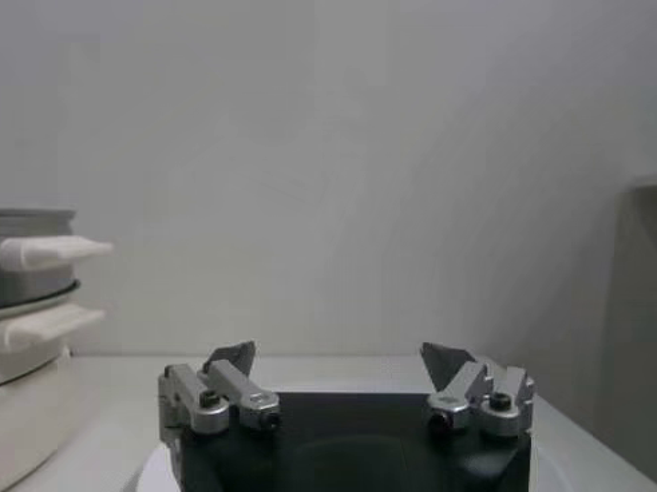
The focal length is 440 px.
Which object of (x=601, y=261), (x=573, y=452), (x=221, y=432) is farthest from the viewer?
(x=601, y=261)

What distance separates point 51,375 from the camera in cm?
36.6

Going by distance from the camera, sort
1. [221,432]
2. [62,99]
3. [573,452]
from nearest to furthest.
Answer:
[221,432] → [573,452] → [62,99]

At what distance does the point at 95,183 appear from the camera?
659 millimetres

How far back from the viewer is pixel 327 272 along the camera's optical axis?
0.69m

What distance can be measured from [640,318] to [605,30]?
0.46m

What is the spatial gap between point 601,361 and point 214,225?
66.3cm

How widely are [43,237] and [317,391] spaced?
343mm

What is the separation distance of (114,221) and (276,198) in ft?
0.81

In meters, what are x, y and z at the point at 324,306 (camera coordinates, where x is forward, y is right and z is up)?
(0.691, -0.007, -0.095)

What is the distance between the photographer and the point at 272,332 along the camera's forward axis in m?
0.69

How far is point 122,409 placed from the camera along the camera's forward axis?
0.48 metres

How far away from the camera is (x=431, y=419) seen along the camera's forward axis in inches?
5.78

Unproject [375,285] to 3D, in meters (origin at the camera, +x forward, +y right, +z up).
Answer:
(0.693, 0.072, -0.062)

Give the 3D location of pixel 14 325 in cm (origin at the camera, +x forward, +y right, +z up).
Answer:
(30.7, -22.3, -5.6)

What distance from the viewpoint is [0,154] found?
0.65 meters

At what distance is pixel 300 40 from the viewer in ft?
2.15

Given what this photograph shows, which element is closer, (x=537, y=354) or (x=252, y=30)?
(x=252, y=30)

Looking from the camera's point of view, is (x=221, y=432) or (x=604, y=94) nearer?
(x=221, y=432)

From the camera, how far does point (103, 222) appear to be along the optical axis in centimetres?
66.2

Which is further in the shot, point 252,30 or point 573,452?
point 252,30

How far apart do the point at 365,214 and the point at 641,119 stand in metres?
0.46

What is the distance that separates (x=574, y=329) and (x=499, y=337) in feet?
0.41
